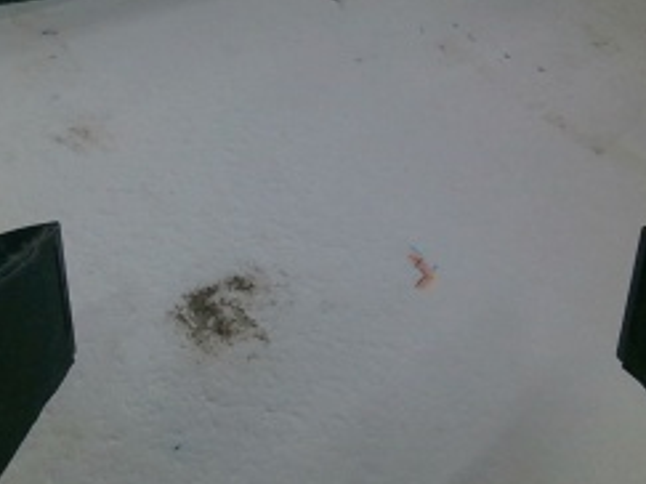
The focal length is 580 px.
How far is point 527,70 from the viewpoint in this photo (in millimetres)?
231

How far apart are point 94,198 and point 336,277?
0.07 metres

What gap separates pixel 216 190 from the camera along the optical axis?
0.17 m

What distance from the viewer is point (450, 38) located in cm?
23.5

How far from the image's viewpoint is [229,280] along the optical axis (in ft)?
0.49

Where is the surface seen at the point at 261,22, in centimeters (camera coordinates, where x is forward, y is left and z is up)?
(22.1, 2.4, 8.6)

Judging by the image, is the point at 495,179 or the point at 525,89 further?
the point at 525,89

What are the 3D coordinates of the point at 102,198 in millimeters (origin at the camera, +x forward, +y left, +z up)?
(157, 62, 12)

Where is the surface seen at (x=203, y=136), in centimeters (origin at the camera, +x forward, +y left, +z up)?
(17.8, 3.8, 3.3)

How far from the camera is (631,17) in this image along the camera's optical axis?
0.890ft

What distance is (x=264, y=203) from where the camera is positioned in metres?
0.17

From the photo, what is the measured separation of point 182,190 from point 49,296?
0.08 m

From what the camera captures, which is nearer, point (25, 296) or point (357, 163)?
point (25, 296)

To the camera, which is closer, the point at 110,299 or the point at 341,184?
the point at 110,299

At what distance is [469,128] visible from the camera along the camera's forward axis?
20.2cm

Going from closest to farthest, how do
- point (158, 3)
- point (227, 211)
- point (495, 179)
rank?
point (227, 211), point (495, 179), point (158, 3)

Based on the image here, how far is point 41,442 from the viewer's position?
118mm

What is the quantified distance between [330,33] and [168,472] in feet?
0.56

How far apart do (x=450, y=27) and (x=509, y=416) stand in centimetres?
16.5

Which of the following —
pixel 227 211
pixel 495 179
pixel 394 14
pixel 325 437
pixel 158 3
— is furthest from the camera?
pixel 394 14

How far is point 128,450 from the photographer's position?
120 mm

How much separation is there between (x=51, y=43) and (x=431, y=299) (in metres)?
0.15
